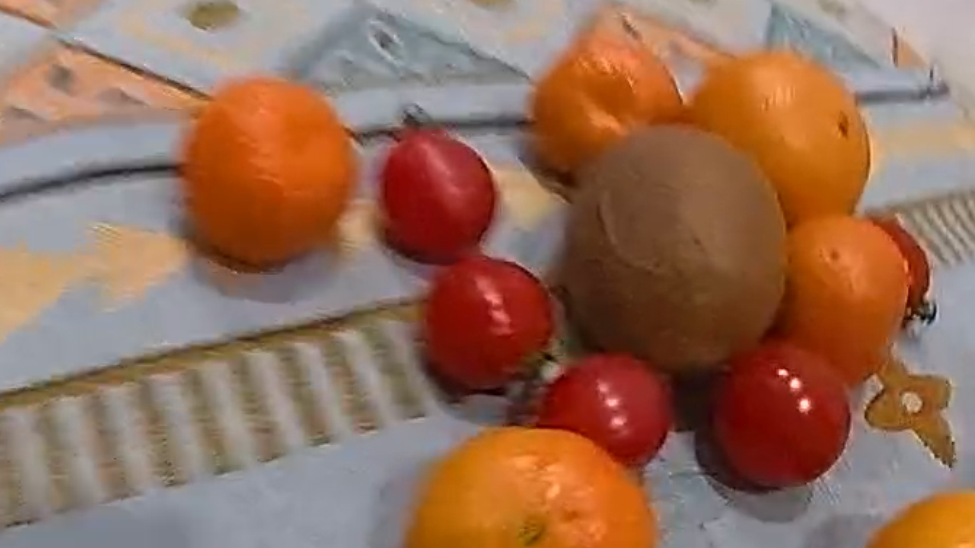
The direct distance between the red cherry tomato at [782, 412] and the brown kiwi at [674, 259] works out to 4 cm.
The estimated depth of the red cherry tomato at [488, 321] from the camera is 18 cm.
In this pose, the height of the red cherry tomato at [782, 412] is 3 cm.
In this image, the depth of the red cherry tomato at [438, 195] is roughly 20 cm.
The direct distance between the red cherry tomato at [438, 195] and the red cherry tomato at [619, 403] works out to 7 cm.
